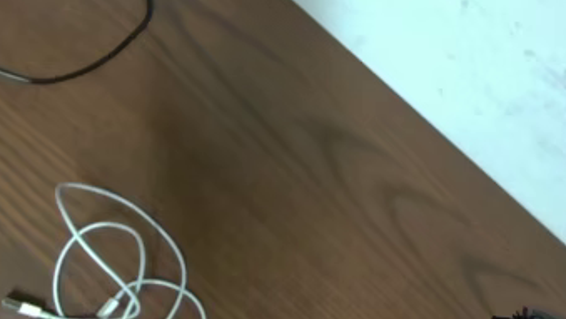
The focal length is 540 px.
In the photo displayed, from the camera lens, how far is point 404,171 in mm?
562

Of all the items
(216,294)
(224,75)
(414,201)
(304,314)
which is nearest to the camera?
(216,294)

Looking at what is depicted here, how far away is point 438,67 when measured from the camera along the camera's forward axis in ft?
1.748

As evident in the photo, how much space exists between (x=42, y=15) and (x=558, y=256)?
22.87 inches

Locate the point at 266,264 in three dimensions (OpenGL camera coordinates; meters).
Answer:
(-0.015, -0.090, -0.469)

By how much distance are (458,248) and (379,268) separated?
0.323 feet

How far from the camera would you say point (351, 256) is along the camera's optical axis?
507mm

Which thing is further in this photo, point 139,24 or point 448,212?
point 448,212

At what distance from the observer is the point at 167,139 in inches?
18.25

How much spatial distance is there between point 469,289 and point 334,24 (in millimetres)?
299

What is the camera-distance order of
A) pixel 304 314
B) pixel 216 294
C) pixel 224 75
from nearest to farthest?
pixel 216 294 < pixel 304 314 < pixel 224 75

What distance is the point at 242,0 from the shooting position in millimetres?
539

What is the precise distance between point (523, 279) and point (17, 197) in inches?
19.62

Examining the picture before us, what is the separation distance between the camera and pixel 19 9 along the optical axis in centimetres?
44.0

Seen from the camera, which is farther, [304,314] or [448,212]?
[448,212]

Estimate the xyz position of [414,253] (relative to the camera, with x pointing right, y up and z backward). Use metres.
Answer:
(0.127, -0.090, -0.538)

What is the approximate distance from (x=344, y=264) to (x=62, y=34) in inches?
12.67

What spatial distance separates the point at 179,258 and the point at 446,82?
30.8cm

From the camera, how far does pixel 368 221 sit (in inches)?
20.69

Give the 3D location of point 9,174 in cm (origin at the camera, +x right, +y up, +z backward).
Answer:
(-20.9, -1.1, -40.0)

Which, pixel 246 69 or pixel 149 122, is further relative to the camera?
pixel 246 69

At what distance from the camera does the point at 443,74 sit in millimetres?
536

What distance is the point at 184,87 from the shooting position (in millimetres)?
484
